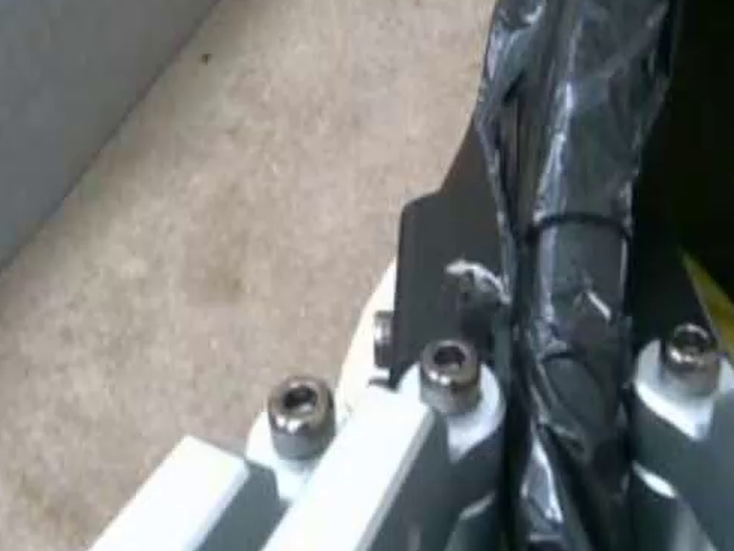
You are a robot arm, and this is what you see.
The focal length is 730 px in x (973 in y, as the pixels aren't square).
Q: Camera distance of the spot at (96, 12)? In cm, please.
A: 63.7 cm
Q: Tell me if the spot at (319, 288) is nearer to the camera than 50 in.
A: yes
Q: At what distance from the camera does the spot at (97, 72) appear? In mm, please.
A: 660 mm
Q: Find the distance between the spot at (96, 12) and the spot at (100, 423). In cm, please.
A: 27.3 cm
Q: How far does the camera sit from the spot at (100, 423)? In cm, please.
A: 53.5 cm
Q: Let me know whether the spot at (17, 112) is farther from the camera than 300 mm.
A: yes
